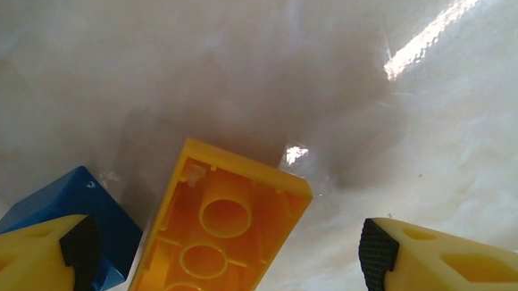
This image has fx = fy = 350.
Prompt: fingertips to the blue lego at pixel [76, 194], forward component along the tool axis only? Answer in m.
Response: 0.009 m

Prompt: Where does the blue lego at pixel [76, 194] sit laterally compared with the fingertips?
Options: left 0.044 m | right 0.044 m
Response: left 0.044 m

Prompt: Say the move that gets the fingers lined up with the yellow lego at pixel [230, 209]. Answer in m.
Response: right 0.000 m, up 0.010 m

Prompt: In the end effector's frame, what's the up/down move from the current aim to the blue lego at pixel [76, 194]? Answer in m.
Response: up 0.005 m

